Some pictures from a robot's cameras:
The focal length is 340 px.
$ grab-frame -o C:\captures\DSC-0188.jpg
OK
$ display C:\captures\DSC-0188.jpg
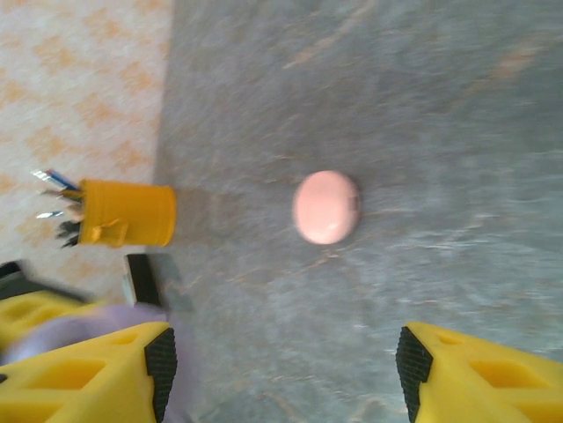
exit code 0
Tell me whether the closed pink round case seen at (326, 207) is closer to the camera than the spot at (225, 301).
yes

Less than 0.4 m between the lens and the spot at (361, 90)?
yes

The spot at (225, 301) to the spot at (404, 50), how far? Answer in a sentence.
distance from the spot at (225, 301) to the spot at (404, 50) is roughly 0.279 m

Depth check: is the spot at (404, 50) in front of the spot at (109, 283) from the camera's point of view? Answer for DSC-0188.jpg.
yes

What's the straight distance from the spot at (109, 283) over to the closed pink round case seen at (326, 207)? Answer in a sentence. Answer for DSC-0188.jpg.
As the crow flies, the spot at (109, 283) to the closed pink round case seen at (326, 207) is 0.578 m.

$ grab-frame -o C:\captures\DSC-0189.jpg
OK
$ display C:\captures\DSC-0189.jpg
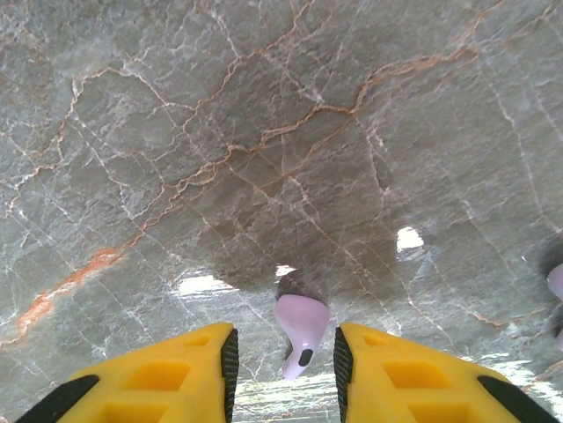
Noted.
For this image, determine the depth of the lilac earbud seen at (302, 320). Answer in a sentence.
From the viewpoint of this photo, the lilac earbud seen at (302, 320) is 0.100 m away.

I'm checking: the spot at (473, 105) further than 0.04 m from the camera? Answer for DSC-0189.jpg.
yes

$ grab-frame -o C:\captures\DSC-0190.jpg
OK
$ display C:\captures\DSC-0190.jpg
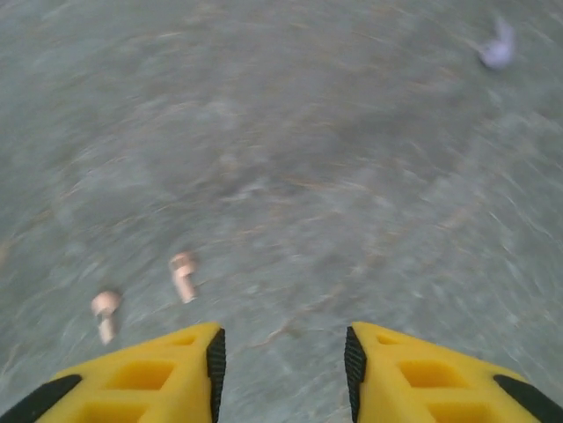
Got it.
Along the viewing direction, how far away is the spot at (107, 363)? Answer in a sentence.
The distance from the camera to the spot at (107, 363) is 0.068 m.

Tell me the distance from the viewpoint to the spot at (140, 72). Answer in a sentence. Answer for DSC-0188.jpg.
The estimated depth of the spot at (140, 72) from the camera is 0.627 m.

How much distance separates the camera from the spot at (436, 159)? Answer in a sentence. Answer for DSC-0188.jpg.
From where the picture was taken, the spot at (436, 159) is about 0.184 m away.

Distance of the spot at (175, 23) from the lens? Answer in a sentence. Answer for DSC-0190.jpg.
Looking through the camera, the spot at (175, 23) is about 0.281 m away.

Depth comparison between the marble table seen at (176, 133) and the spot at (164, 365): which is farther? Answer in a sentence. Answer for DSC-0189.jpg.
Ranking the marble table seen at (176, 133) and the spot at (164, 365) by depth, the farther comes out as the marble table seen at (176, 133).

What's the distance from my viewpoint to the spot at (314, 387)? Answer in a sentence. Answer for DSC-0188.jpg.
The spot at (314, 387) has a depth from the camera of 0.246 m.

